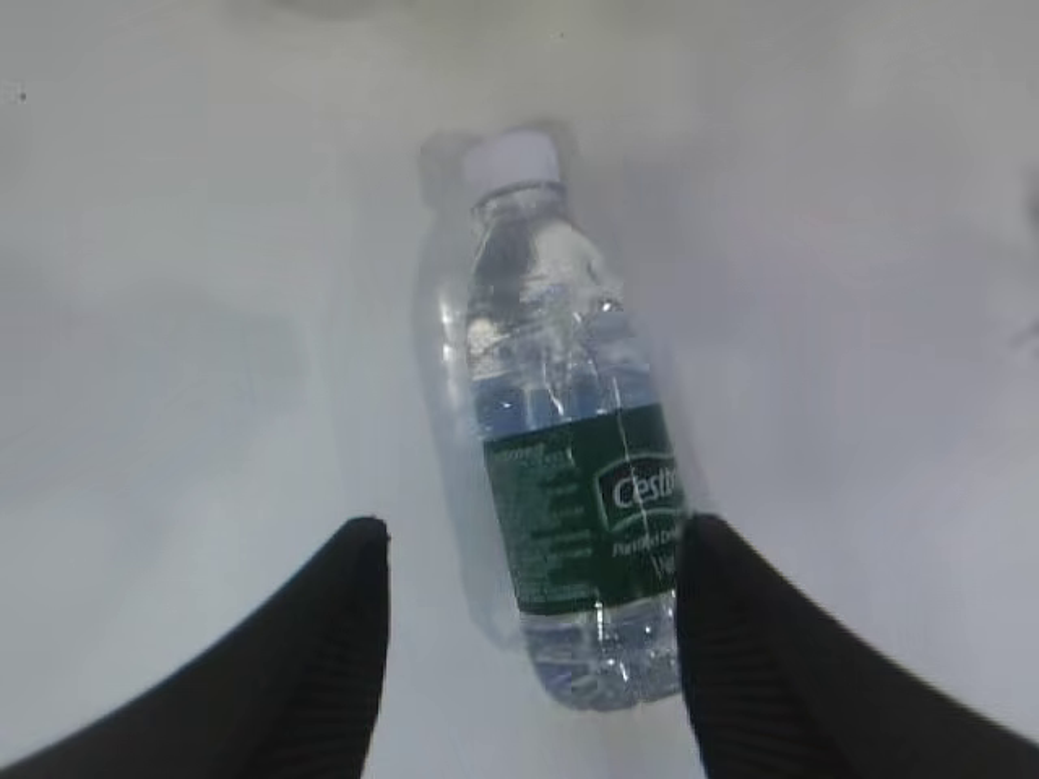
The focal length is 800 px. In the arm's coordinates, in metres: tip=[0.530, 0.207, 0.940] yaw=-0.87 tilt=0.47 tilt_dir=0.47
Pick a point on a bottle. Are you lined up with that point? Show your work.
Bottle: at (570, 486)
Spot straight below the gripper: (471, 494)
Error right in the picture ≈ 0.026 m
Error up in the picture ≈ 0.007 m
Picture right, in the arm's axes = (cos(yaw), sin(yaw)) = (cos(-0.87), sin(-0.87)) = (0.645, -0.764)
Picture up, in the arm's axes = (-sin(yaw), cos(yaw)) = (0.764, 0.645)
Move = error right * picture right + error up * picture up = 0.026 * (0.645, -0.764) + 0.007 * (0.764, 0.645) = (0.022, -0.015) m
Target = tip + move = (0.530, 0.207) + (0.022, -0.015) = (0.552, 0.192) m
Distance to move = sqrt(0.022^2 + (-0.015)^2) = 0.027 m
Lined up (within 0.02 m)? 0.027 >= 0.02, so no
